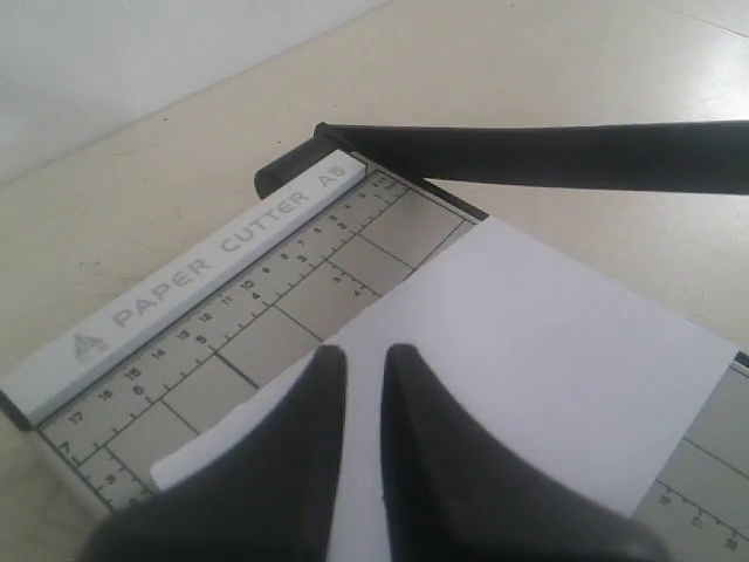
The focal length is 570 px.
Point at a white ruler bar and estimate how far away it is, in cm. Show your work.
Position in the image: (200, 287)
Endpoints: (171, 262), (200, 301)
Apparent size = sqrt((200 - 171)^2 + (301 - 262)^2) = 49 px
True size ≈ 1.8 cm
Depth = focal length * true size / apparent size = 570 * 1.8 / 49 = 20.9 cm
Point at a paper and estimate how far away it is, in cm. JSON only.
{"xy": [550, 340], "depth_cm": 21.3}
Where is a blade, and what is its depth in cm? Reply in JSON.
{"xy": [562, 156], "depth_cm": 21.2}
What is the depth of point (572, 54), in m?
0.430
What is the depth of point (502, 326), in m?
0.215
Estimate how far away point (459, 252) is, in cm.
23.9
